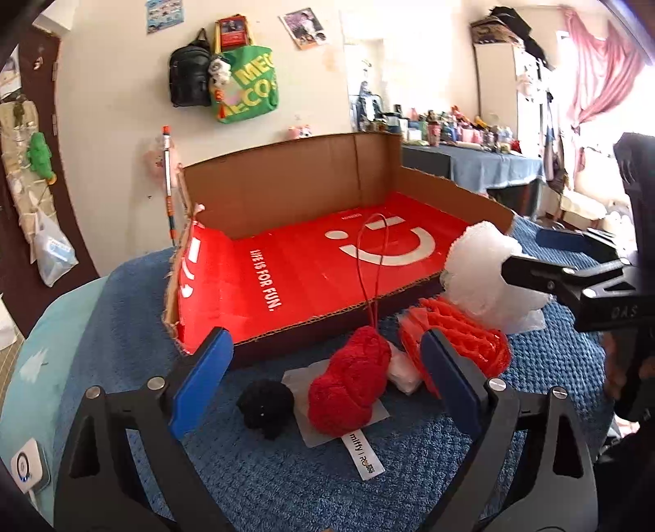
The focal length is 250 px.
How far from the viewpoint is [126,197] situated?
40.12 inches

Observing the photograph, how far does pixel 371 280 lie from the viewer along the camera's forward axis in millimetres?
262

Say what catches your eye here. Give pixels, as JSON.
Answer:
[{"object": "blue blanket", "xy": [254, 483]}]

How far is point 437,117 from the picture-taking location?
137.7 centimetres

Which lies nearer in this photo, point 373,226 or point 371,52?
point 373,226

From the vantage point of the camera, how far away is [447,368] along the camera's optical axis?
7.6cm

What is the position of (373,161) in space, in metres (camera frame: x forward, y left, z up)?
(0.418, -0.086, 0.177)

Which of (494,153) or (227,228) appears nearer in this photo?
(227,228)

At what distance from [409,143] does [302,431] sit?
147.5 centimetres

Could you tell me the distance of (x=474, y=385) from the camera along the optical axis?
0.062 m

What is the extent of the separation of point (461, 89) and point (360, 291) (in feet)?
7.206

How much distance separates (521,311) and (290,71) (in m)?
1.453

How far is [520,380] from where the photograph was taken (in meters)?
0.136

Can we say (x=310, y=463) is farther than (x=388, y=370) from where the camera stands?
No

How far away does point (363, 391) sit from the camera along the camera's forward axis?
128mm

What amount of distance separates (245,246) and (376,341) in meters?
0.273

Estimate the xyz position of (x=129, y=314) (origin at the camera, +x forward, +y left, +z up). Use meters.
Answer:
(0.240, 0.243, -0.067)

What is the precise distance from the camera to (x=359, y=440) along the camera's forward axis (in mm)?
126
